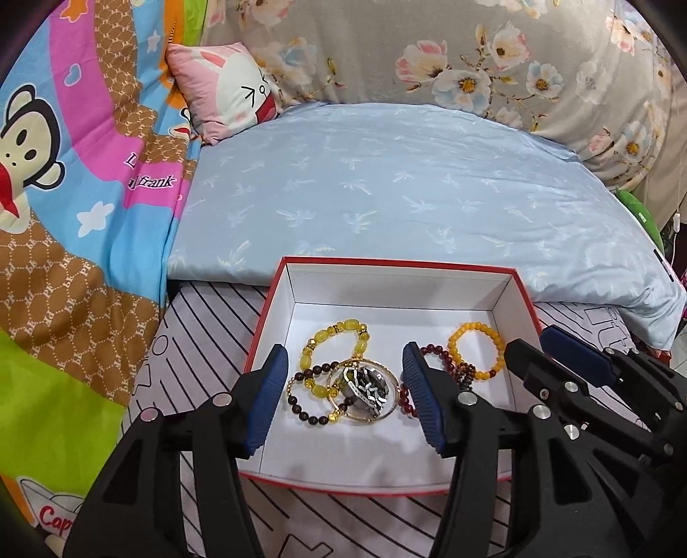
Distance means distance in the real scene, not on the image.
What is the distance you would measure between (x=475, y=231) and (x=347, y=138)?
0.399 meters

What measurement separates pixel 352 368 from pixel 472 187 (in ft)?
1.232

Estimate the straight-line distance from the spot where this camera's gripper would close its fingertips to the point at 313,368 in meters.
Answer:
0.097

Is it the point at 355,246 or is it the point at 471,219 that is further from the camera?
the point at 471,219

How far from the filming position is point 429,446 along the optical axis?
6.89 inches

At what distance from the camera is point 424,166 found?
45.6 centimetres

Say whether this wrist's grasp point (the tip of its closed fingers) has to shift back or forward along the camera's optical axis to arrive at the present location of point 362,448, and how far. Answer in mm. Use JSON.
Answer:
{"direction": "forward", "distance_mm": 47}

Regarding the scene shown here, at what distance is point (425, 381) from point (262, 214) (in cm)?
30.4

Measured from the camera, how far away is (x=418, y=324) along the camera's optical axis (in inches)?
10.17

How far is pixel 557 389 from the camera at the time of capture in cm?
7.8

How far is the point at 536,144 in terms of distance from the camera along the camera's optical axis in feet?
2.335

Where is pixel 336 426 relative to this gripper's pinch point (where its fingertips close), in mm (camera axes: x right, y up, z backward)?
(-5, -85, -60)

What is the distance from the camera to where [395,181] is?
1.315 feet

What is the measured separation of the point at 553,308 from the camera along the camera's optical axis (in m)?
0.262

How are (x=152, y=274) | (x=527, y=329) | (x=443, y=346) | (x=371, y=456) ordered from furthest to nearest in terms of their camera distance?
(x=152, y=274) > (x=443, y=346) > (x=527, y=329) > (x=371, y=456)

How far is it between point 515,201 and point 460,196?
121 millimetres

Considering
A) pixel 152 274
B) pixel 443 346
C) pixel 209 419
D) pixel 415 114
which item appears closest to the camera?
pixel 209 419

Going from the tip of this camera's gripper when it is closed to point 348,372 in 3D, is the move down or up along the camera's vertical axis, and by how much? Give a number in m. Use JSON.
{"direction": "down", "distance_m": 0.043}

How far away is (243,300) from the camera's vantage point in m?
0.280

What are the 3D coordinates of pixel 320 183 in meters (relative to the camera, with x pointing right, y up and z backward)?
(-0.036, 0.147, -0.390)

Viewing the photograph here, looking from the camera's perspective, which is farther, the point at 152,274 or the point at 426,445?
the point at 152,274

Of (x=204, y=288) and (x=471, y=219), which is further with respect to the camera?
(x=471, y=219)

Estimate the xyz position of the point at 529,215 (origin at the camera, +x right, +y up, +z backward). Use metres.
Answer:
(0.315, 0.107, -0.358)

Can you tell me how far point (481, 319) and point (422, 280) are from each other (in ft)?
0.293

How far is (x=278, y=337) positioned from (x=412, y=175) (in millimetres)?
350

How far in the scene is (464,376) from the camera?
0.675 feet

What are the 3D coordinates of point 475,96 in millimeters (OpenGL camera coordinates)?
(482, 669, -708)
